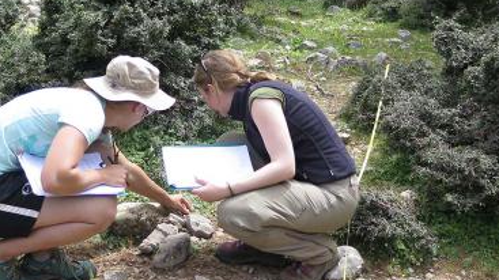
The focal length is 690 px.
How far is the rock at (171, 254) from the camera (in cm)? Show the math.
Opposite edges: (153, 254), (191, 254)
Physical size ≈ 20.9 cm
Apparent size = 191 − 153 = 38 px
Depth = focal length × physical size / apparent size = 690 × 20.9 / 38 = 379.5 cm
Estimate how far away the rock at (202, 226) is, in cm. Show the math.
Opposite edges: (186, 226), (215, 226)
Physical size ≈ 18.2 cm
Apparent size = 215 − 186 = 29 px
Depth = focal length × physical size / apparent size = 690 × 18.2 / 29 = 433.0 cm
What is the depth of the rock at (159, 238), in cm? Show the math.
Opposite edges: (139, 254), (175, 224)
Physical size ≈ 26.5 cm
Apparent size = √((175 − 139)² + (254 − 224)²) = 47 px
Depth = focal length × physical size / apparent size = 690 × 26.5 / 47 = 389.0 cm
